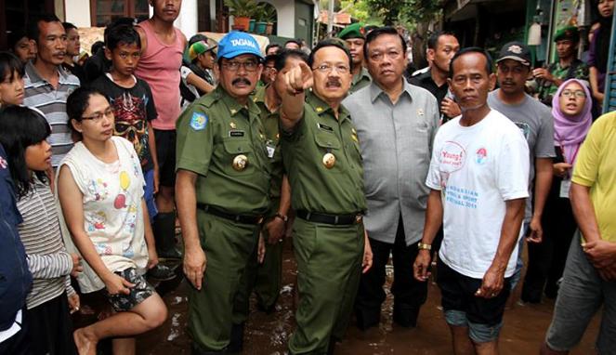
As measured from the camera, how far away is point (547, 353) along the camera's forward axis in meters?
2.78

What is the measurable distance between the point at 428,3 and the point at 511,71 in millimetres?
11984

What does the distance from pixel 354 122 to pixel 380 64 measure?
41cm

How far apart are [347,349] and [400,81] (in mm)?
1884

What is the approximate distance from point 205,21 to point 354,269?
7938 millimetres

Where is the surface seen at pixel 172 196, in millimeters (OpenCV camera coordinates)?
(-1212, 170, 4492)

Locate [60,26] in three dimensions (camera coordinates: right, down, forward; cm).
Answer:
(-173, -106, 353)

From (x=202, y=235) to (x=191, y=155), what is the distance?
1.52 feet

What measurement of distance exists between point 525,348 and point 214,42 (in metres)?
5.31

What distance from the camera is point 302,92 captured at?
98.4 inches

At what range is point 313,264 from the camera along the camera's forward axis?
9.41 feet

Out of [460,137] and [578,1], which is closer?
[460,137]

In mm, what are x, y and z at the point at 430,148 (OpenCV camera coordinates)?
(848, -202, 3477)

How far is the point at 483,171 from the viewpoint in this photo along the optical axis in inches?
101

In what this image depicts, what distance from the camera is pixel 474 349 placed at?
2.92 m

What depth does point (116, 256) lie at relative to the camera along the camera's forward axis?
2.73 m

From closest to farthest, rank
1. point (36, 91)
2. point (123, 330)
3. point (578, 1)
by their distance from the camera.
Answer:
point (123, 330) → point (36, 91) → point (578, 1)

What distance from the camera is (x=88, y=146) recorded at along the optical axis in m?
2.75

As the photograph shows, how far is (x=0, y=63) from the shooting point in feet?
9.16

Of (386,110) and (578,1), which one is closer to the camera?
(386,110)

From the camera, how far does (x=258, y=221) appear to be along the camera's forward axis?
3.00 m

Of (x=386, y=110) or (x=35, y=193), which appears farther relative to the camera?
(x=386, y=110)

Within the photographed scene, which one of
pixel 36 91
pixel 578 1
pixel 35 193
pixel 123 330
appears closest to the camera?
pixel 35 193
